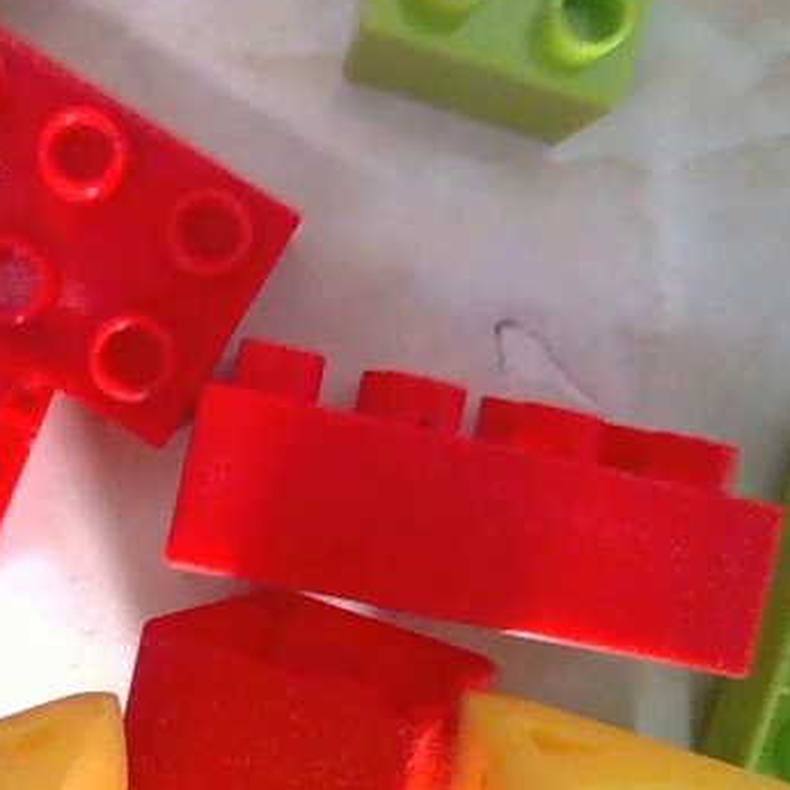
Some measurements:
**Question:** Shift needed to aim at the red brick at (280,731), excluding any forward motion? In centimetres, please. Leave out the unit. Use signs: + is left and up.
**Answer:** +0.1, +0.3

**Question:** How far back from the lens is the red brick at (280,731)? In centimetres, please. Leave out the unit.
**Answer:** 9.0

